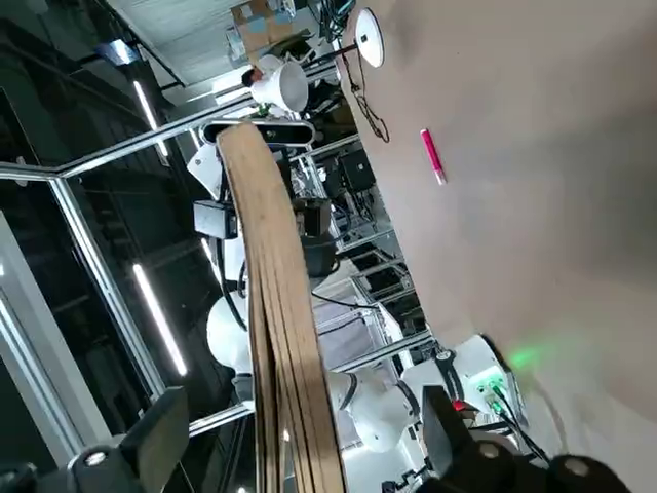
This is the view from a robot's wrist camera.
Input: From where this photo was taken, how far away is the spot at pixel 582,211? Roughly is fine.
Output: approximately 50 centimeters
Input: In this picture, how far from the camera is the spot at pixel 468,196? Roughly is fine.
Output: approximately 81 centimeters
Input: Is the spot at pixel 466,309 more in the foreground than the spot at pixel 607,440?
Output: no
